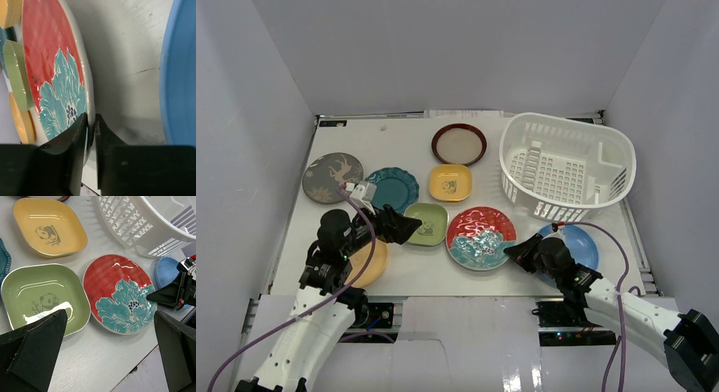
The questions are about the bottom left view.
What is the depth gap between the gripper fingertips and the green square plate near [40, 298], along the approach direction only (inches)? 4.4
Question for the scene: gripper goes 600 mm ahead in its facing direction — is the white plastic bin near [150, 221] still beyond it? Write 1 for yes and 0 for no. 0
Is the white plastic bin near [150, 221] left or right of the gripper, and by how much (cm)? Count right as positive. +8.8
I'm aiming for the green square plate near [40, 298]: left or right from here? left
